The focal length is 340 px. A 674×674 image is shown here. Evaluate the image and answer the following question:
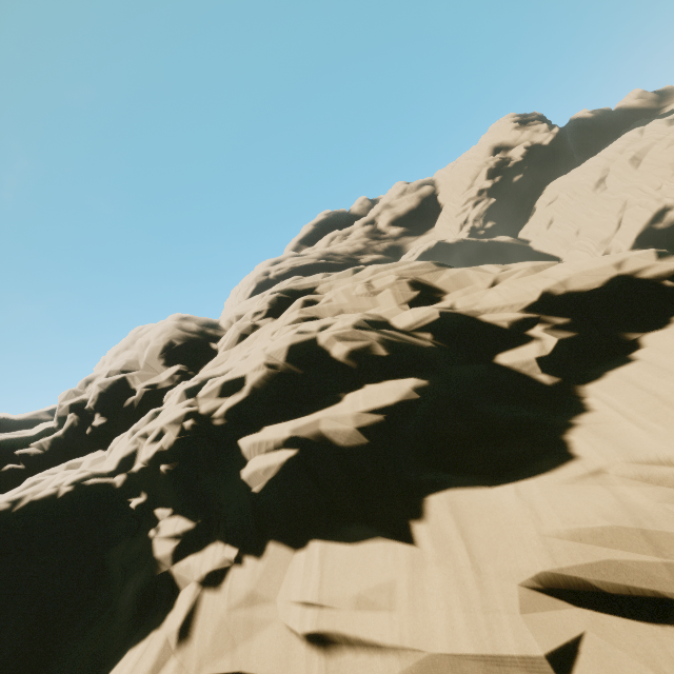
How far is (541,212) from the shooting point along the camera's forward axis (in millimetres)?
56781

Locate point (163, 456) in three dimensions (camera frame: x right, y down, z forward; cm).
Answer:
(-576, 397, 1120)

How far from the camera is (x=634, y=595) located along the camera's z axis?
4.64m

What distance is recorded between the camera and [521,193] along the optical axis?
63594 mm

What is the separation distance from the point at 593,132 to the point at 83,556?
4080 inches

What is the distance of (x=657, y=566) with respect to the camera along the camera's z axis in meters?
4.64

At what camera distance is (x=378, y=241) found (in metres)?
78.1

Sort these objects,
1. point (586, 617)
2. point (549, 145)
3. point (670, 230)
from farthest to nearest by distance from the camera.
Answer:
1. point (549, 145)
2. point (670, 230)
3. point (586, 617)

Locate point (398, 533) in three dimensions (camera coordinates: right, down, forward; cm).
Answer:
(132, 420, 720)

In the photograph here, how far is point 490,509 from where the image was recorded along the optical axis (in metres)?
6.38

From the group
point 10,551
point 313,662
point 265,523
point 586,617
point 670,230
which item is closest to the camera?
point 586,617

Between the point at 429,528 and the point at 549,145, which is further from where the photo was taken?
the point at 549,145

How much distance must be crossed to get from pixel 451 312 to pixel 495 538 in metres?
7.55

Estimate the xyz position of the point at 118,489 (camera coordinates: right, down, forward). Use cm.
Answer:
(-779, 543, 1202)

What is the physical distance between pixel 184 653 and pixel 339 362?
25.3 feet

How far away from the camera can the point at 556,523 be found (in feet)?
18.3

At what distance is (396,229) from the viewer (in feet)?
258

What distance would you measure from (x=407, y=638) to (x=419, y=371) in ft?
19.4

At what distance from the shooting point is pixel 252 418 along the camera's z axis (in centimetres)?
1090

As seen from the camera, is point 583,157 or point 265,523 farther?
point 583,157

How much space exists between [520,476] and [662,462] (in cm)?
227

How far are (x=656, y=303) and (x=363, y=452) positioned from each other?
31.2 ft

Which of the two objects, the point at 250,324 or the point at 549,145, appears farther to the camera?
the point at 549,145
